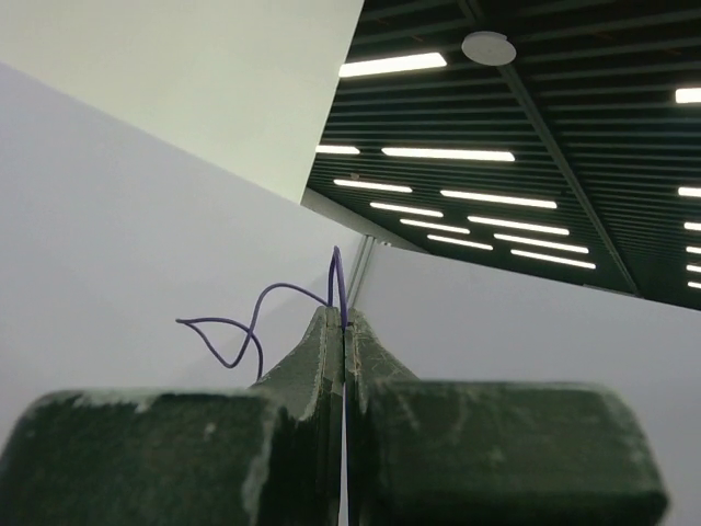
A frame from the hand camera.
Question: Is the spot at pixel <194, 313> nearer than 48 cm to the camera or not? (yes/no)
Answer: no

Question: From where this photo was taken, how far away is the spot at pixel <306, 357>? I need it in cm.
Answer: Somewhere near 9.6 cm.

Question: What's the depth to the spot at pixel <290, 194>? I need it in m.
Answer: It's roughly 0.999 m from the lens.

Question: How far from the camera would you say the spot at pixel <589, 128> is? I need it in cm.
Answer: 180.4 cm from the camera.

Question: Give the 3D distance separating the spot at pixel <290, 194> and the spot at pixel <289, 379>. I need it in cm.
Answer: Straight line: 94.3 cm.

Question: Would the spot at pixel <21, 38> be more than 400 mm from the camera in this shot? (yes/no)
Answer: yes

